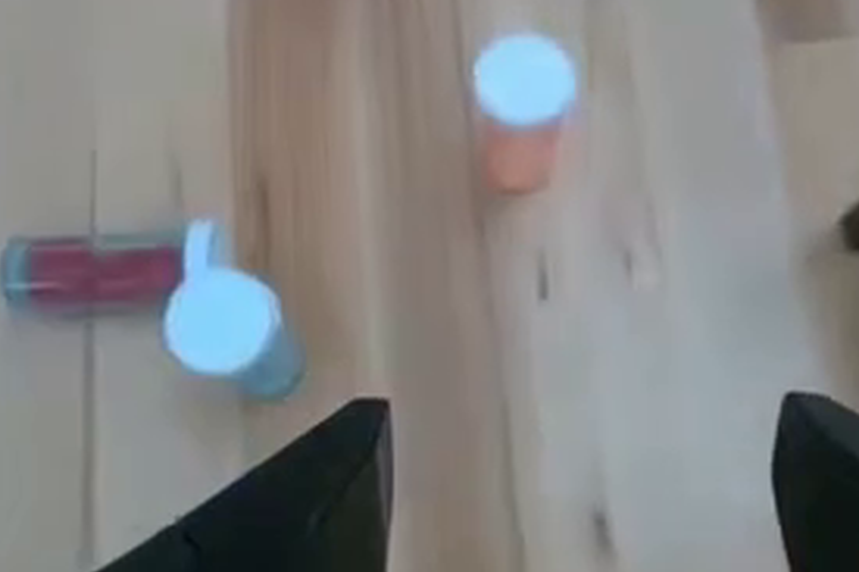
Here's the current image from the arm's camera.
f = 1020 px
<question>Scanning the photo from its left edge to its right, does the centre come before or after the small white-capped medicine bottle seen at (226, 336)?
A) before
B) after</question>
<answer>B</answer>
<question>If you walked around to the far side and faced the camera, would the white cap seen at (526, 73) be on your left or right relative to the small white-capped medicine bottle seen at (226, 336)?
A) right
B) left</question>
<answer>B</answer>
